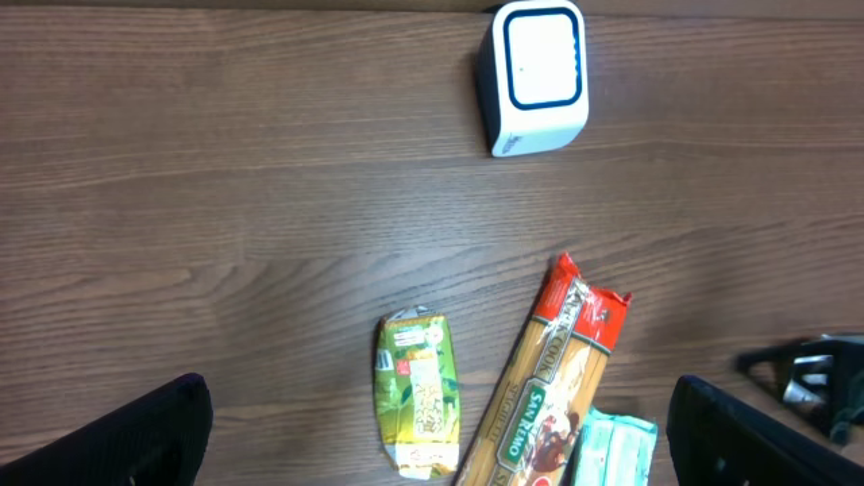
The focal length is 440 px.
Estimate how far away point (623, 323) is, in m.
0.45
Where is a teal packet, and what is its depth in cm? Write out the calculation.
Pixel: (616, 438)
Opposite edges: (579, 445), (652, 460)
Apparent size = √((652 - 579)² + (460 - 445)²) = 75 px
Physical size ≈ 7.1 cm
Depth = focal length · physical size / apparent size = 440 · 7.1 / 75 = 41.7 cm
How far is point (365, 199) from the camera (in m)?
0.42
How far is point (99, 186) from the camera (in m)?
0.39
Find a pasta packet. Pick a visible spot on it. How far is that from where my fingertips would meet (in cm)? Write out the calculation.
Where the fingertips would meet: at (430, 399), depth ≈ 9.5 cm
Pasta packet: at (415, 365), depth ≈ 37.3 cm
Forward = object depth - fingertip depth = 37.3 - 9.5 = 27.8 cm
Right of the fingertips ≈ -1.6 cm
Down from the fingertips ≈ 6.9 cm
Distance = √(forward² + right² + down²) = √(27.8² + (-1.6)² + 6.9²) = 28.7 cm
